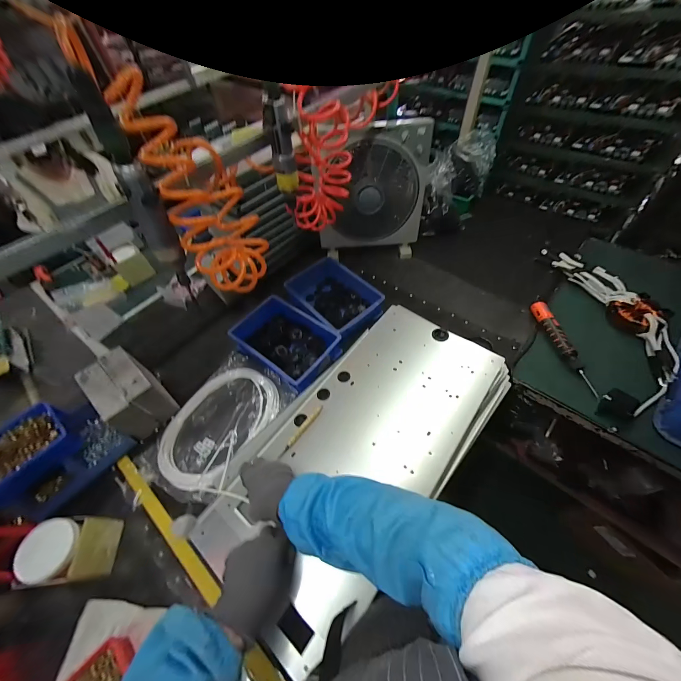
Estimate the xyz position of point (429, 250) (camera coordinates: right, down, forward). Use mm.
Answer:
(372, -374, 1203)

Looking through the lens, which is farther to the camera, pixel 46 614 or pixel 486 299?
pixel 486 299

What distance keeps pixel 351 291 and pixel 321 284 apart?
0.121m

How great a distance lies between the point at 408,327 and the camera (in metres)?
0.739

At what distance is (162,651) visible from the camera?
32.5cm

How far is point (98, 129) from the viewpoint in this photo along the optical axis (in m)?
0.323

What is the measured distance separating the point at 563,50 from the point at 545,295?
0.909 meters

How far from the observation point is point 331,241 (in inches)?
45.18

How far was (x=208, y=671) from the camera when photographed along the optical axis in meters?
0.301

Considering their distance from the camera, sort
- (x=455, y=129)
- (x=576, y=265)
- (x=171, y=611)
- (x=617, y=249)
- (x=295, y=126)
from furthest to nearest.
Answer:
(x=455, y=129)
(x=617, y=249)
(x=576, y=265)
(x=295, y=126)
(x=171, y=611)

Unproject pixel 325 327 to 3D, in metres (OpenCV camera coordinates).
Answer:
(-0.044, -0.040, 0.847)

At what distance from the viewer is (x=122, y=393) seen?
2.403ft

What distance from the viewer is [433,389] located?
2.078 ft

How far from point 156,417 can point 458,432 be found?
30.66 inches

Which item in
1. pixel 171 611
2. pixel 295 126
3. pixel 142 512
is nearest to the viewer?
pixel 171 611

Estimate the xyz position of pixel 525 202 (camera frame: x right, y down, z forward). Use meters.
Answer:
(0.867, -0.645, 1.350)

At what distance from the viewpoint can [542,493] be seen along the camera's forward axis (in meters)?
1.186

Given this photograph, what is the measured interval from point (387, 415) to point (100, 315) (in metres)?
1.129

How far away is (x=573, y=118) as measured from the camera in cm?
109.1

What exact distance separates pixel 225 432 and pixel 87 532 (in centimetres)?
31.9

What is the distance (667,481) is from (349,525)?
3.582 ft

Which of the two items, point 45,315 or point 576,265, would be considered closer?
point 576,265
